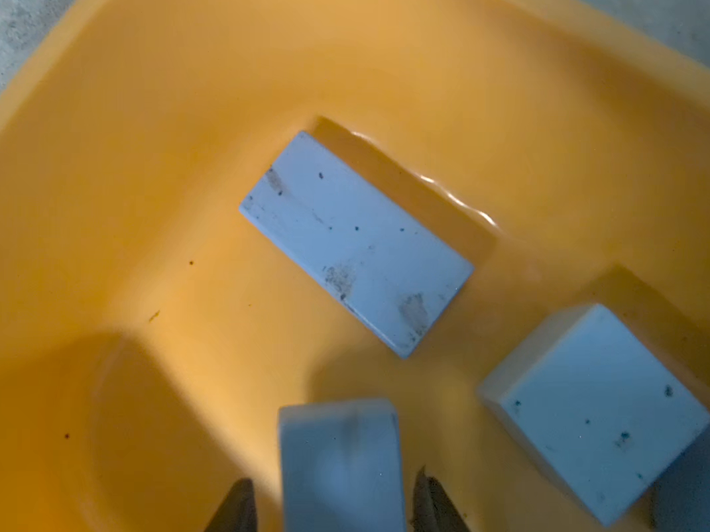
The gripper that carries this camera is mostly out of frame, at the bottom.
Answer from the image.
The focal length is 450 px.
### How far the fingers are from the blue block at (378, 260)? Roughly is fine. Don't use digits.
Five centimetres

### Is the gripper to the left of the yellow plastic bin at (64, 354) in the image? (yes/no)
No

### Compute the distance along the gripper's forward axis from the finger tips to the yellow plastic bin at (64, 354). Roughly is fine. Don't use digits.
Four centimetres

